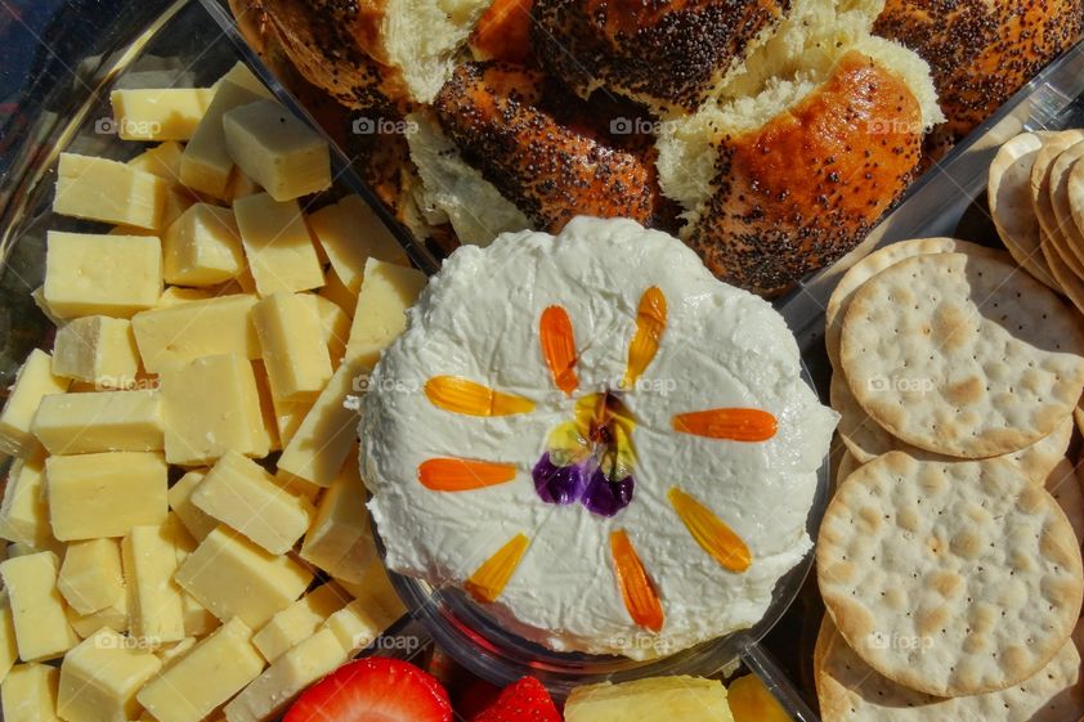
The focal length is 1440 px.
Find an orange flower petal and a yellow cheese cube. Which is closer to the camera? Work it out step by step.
Orange flower petal: pixel (728, 424), depth: about 33.4 cm
Yellow cheese cube: pixel (242, 578), depth: about 37.2 cm
Depths: 33.4 < 37.2
Closer: orange flower petal
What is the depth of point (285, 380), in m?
0.374
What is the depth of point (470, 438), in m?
0.340
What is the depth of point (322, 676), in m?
0.372
